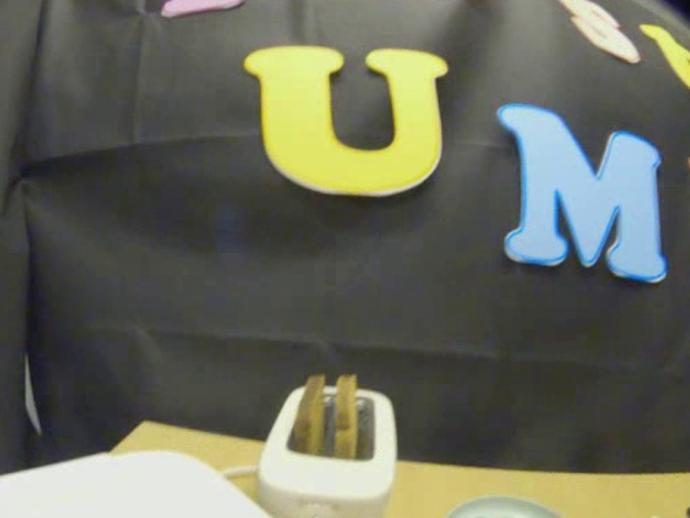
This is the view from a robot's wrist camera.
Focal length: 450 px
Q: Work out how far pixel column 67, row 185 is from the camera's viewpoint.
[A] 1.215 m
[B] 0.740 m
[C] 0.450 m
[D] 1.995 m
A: B
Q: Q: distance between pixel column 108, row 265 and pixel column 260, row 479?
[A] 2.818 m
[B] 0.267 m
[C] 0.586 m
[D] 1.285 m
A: C
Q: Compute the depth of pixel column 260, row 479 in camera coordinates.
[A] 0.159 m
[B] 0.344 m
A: B
